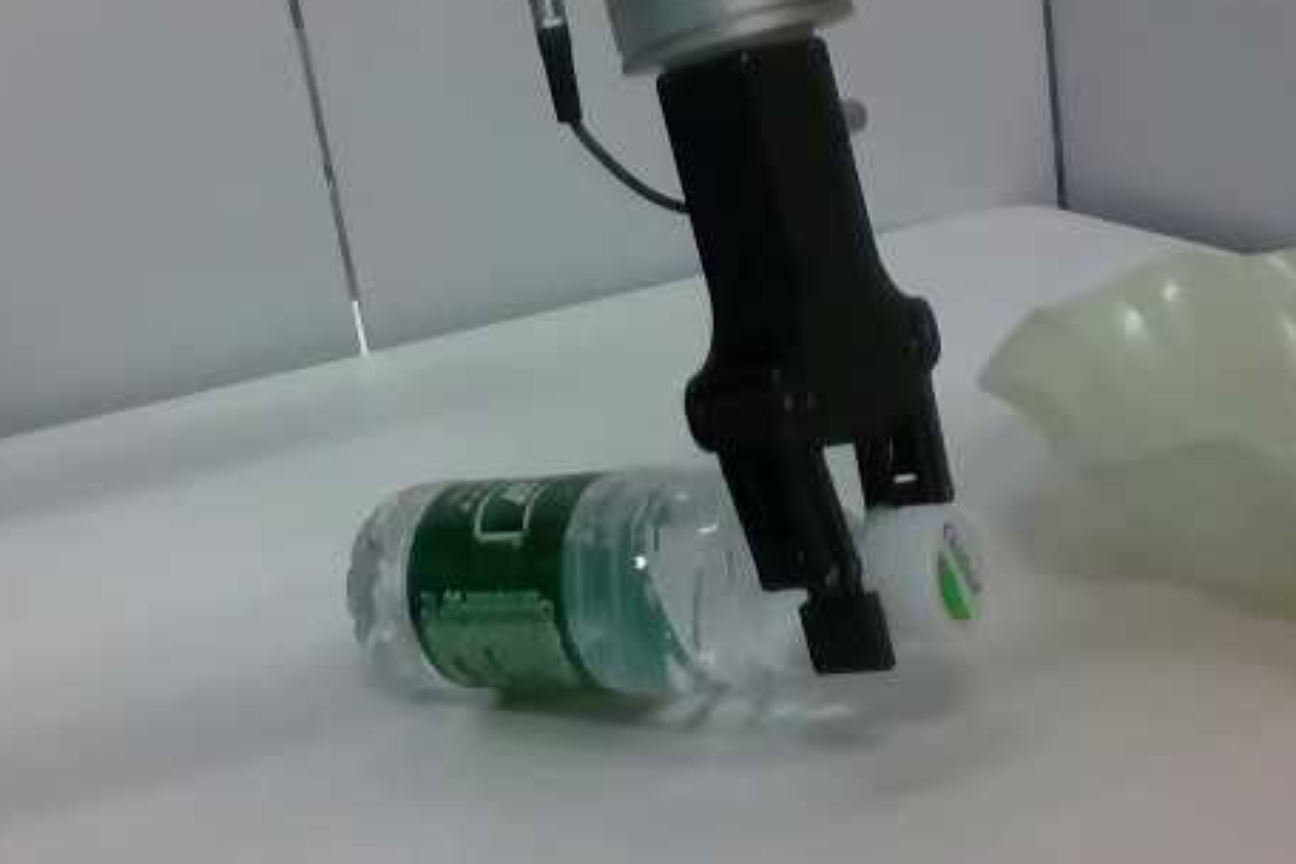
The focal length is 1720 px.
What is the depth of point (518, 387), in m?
0.780
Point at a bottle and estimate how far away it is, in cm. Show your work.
Position in the image: (575, 581)
Edges: (658, 700), (671, 470)
Apparent size = √((671 - 658)² + (700 - 470)²) = 230 px
Real size ≈ 6.3 cm
Depth = focal length · real size / apparent size = 1720 · 6.3 / 230 = 47.1 cm
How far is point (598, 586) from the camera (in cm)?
44.9
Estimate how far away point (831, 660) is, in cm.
40.2
